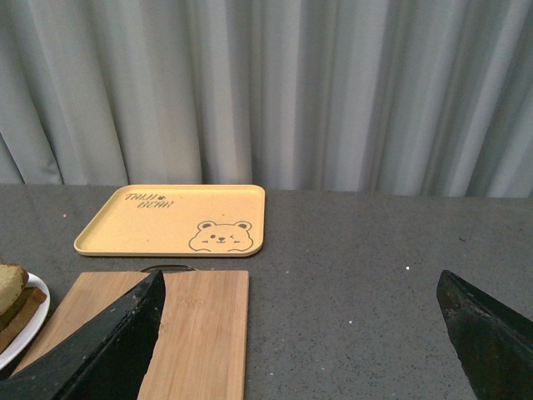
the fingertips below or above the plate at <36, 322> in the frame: above
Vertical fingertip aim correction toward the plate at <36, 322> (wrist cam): down
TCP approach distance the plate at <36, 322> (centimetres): 19.0
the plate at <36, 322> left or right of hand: left
